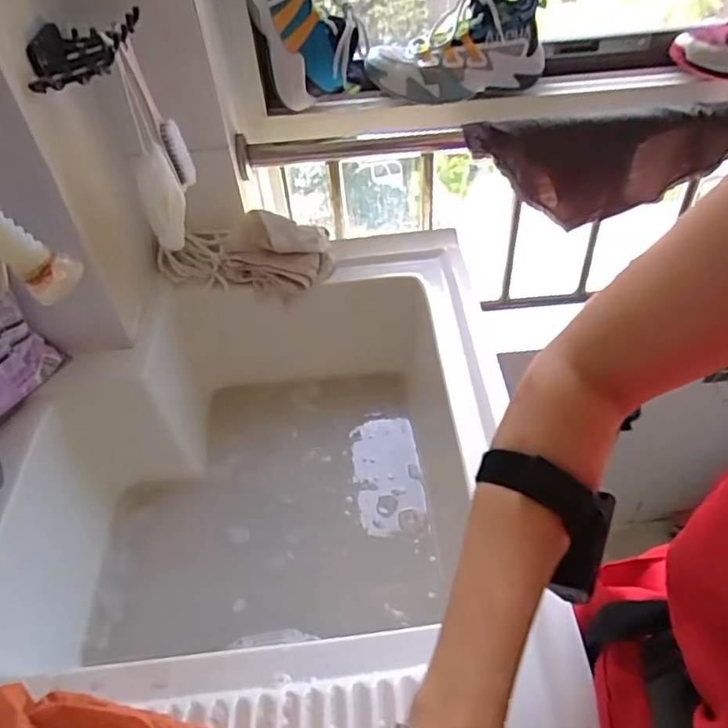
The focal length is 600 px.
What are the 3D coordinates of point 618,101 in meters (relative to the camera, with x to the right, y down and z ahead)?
(0.359, -0.371, 0.836)

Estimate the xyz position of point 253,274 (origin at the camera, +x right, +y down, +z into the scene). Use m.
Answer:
(-0.144, -0.117, 0.780)

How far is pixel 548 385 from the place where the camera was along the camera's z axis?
349 mm

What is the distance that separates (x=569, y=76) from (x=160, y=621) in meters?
0.889

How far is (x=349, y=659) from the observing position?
1.493ft

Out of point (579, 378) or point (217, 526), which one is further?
point (217, 526)

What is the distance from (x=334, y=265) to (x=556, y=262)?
46.2cm

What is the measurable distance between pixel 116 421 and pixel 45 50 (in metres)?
0.399

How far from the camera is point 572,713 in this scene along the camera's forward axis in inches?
20.34

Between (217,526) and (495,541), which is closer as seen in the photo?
(495,541)

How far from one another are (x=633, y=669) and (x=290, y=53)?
75.9cm

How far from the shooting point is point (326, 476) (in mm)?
757

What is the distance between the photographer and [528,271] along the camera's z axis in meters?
1.070

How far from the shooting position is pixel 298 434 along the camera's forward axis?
0.791 meters

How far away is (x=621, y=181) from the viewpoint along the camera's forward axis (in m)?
0.854

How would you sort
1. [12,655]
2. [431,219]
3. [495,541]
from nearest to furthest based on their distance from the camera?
[495,541], [12,655], [431,219]

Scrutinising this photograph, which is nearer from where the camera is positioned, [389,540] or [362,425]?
[389,540]

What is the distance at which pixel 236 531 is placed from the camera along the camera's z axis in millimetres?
711

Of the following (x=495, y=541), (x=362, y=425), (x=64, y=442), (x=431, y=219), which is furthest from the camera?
(x=431, y=219)

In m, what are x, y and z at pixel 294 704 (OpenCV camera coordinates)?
(-0.050, 0.244, 0.433)

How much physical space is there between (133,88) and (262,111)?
267 millimetres

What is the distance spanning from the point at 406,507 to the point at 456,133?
50.1cm

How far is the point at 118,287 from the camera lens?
68.6 centimetres
